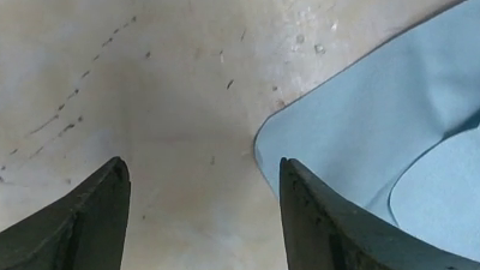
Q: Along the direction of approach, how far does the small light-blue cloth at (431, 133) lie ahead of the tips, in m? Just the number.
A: 0.02
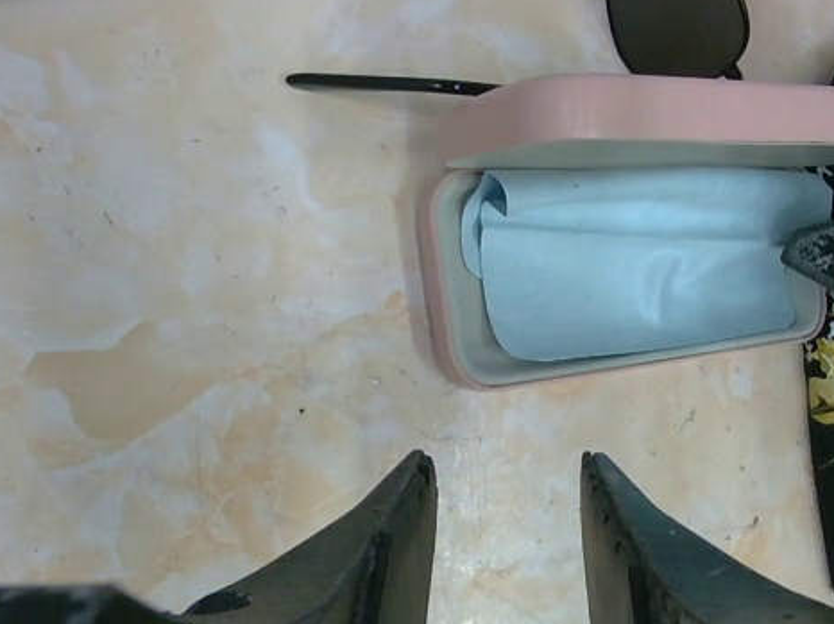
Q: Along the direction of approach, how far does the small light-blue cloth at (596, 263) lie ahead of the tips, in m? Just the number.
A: 0.10
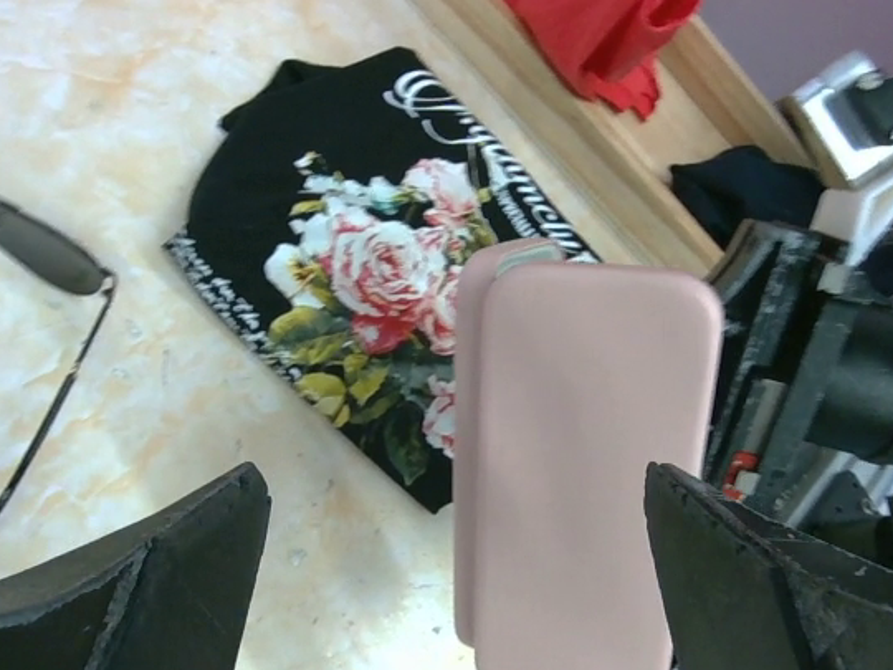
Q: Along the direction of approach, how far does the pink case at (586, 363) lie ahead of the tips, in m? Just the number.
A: 0.05
